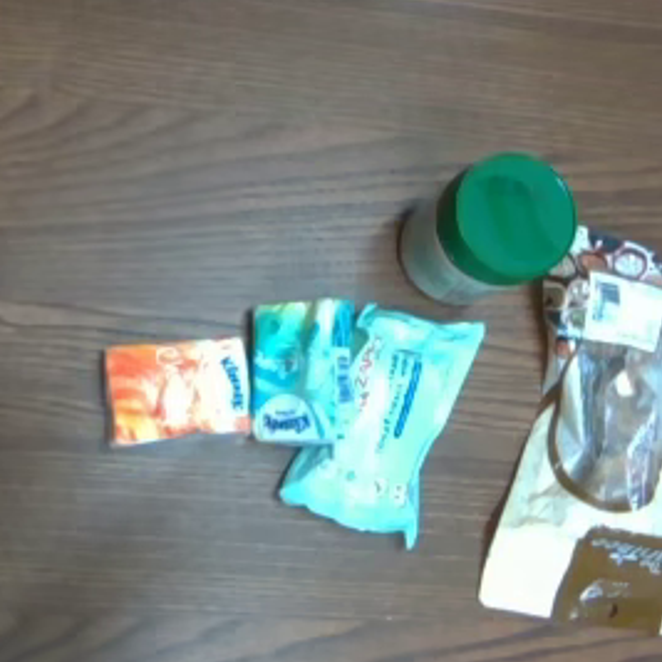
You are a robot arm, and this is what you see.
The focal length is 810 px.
Tell me if the orange packet would slide into a 20 mm opening without touching the sides. Return a boolean.
false

Please determine how far apart the orange packet near x=174, y=390 and the jar near x=509, y=216 are.
191 mm

How long do you think the orange packet is?
72 mm

